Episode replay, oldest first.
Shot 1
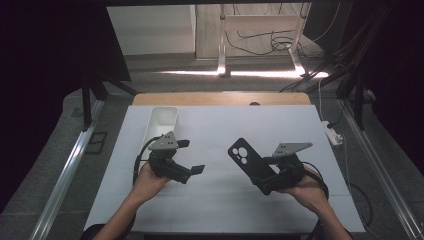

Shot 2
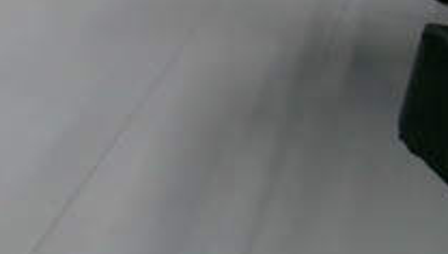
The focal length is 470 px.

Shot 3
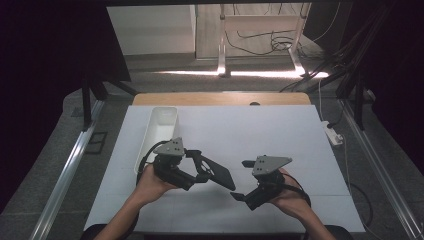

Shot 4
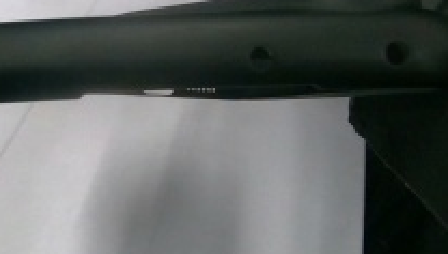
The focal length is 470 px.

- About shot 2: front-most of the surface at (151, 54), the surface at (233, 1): surface at (151, 54)
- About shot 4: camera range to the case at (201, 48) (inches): 2.9
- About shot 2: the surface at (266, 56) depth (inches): 13.5
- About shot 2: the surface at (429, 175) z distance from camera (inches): 12.5
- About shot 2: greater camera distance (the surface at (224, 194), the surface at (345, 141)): surface at (345, 141)
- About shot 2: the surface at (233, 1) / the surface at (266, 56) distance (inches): 2.4
